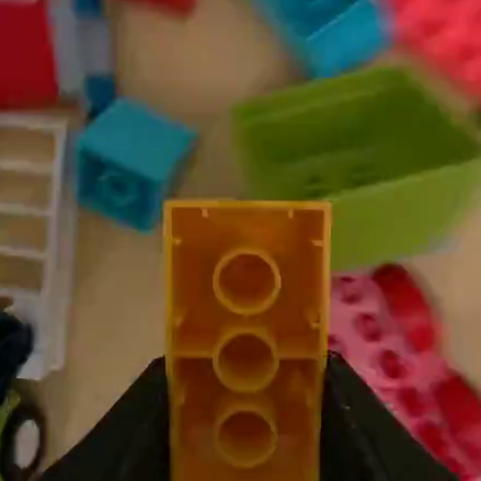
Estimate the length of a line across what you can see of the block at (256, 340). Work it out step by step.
Physical size ≈ 3.1 cm
Opposite edges: (167, 340), (325, 340)
Size in pixels = 325 − 167 = 158 px
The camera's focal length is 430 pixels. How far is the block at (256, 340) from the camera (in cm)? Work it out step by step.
Depth = focal length × physical size ÷ size in pixels = 430 × 3.1 ÷ 158 = 8.4 cm
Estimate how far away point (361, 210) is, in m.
0.109
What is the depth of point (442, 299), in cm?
16.9
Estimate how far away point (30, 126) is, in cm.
15.6
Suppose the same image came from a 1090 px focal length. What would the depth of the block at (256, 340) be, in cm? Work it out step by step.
Depth = focal length × physical size ÷ size in pixels = 1090 × 3.1 ÷ 158 = 21.4 cm
